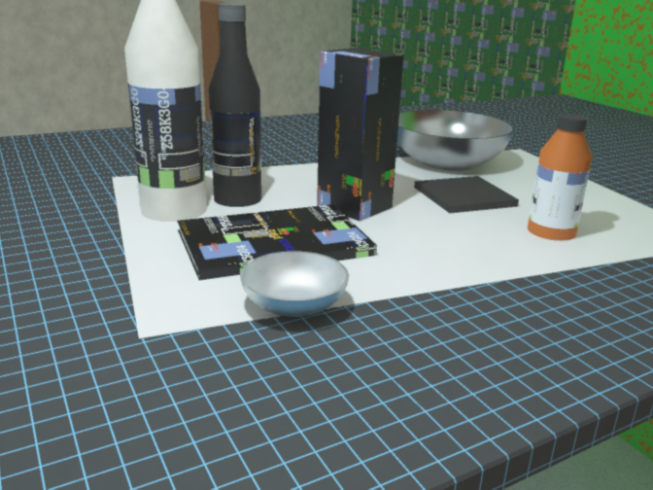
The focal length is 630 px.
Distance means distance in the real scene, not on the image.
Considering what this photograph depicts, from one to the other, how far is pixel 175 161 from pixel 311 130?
1.562 feet

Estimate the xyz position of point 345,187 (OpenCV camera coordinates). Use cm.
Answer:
(2.3, -6.8, 74.5)

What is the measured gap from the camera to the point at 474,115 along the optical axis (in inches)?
40.46

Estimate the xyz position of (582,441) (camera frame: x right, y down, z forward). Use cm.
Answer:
(17.9, 13.8, 43.1)

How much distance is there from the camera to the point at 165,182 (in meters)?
0.709

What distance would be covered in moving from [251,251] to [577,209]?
369mm

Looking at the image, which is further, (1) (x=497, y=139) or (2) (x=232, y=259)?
(1) (x=497, y=139)

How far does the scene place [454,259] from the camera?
0.658 meters

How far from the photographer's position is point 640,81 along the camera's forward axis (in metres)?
1.389

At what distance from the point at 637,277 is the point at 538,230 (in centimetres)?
12.4

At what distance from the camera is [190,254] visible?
2.106ft

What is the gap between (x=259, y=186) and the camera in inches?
31.05

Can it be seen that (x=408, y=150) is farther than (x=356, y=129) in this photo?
Yes

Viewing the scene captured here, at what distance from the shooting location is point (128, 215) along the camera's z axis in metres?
0.743

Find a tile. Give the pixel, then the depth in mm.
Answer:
(465, 194), 816 mm

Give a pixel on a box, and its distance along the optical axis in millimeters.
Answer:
(358, 129), 707 millimeters

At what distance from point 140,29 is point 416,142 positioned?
0.412 metres

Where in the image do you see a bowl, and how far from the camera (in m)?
[294, 282], 0.587 m

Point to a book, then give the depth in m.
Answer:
(270, 233), 0.674 m

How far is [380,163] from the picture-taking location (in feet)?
2.435

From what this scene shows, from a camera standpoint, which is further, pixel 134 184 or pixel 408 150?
pixel 408 150
